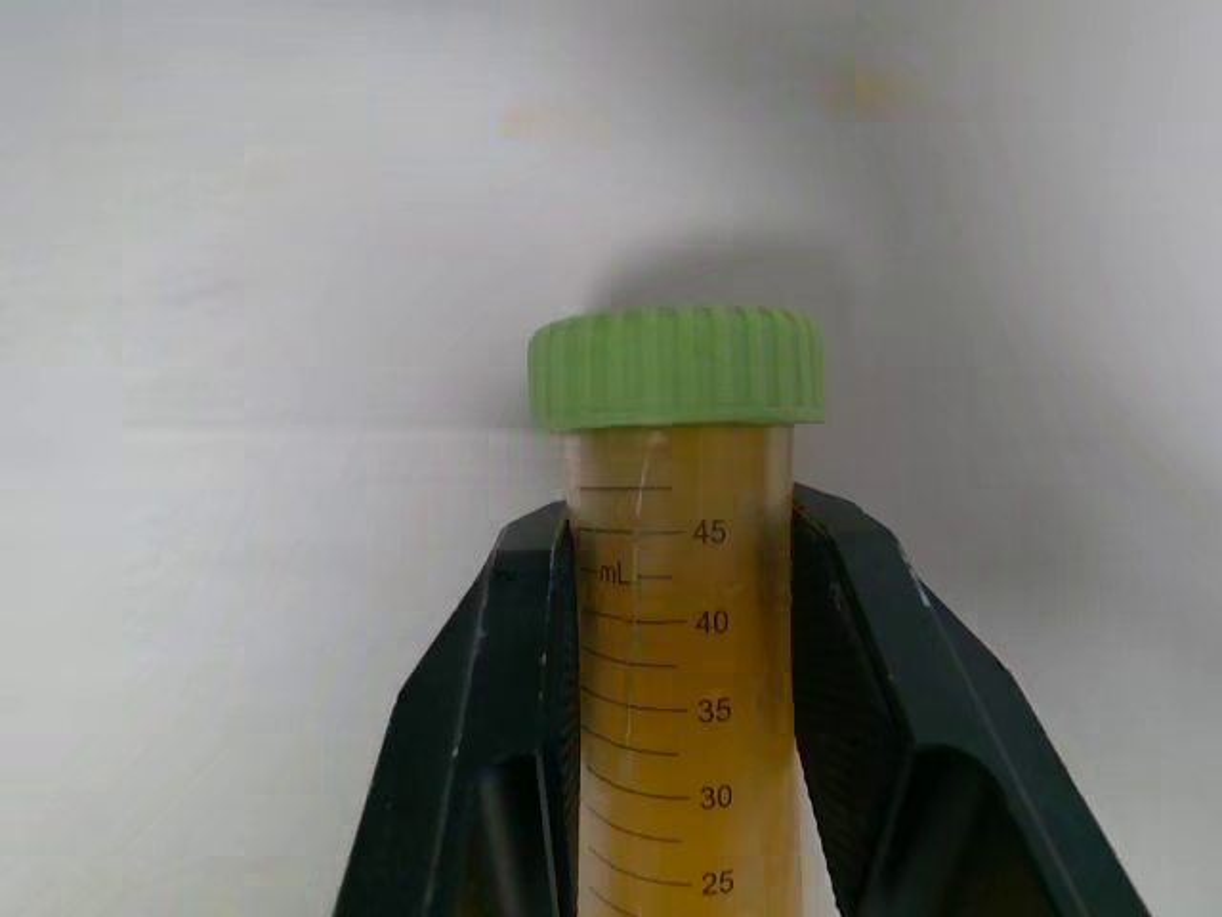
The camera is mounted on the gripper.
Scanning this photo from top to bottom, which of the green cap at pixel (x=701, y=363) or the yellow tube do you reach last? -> The yellow tube.
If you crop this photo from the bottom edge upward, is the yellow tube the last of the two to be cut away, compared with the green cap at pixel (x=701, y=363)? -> No.
